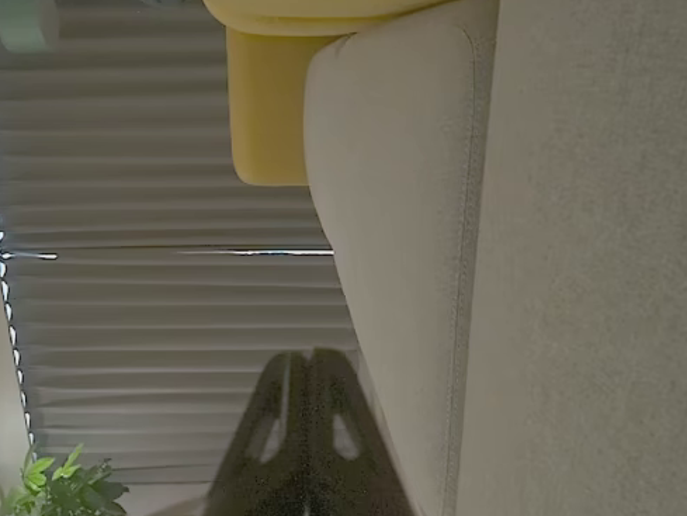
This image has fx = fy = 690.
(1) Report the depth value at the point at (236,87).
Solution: ~2.84 m
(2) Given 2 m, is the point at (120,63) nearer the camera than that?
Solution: nope
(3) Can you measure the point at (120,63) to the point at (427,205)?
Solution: ~3.34 m
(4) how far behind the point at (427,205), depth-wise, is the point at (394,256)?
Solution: ~0.11 m
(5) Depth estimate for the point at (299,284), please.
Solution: ~4.04 m
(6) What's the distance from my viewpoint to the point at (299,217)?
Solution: ~3.91 m
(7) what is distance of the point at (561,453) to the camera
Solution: ~0.27 m
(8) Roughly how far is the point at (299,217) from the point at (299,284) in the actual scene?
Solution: ~0.40 m
